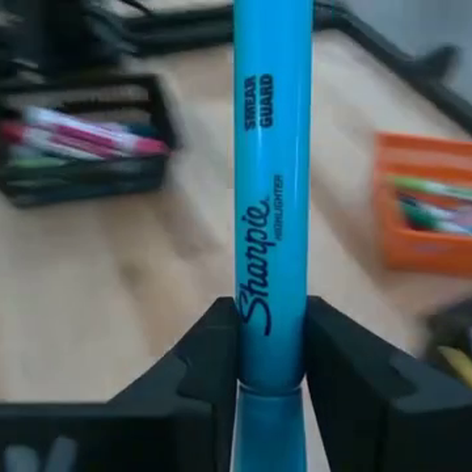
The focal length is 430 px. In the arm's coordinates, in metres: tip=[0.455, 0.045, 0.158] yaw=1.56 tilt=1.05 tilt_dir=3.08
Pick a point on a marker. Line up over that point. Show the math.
Marker: at (269, 184)
Going straight down, the gripper lands at: (270, 311)
Error right in the picture ≈ -0.005 m
Error up in the picture ≈ 0.009 m
Picture right, in the arm's axes = (cos(yaw), sin(yaw)) = (cos(1.56), sin(1.56)) = (0.011, 1.000)
Picture up, in the arm's axes = (-sin(yaw), cos(yaw)) = (-1.000, 0.011)
Move = error right × picture right + error up × picture up = -0.005 × (0.011, 1.000) + 0.009 × (-1.000, 0.011) = (-0.009, -0.005) m
Goal = tip + move = (0.455, 0.045) + (-0.009, -0.005) = (0.446, 0.040) m
Length of the move = √((-0.009)² + (-0.005)²) = 0.010 m
Lined up already (within 0.02 m)? 0.010 < 0.02, so yes
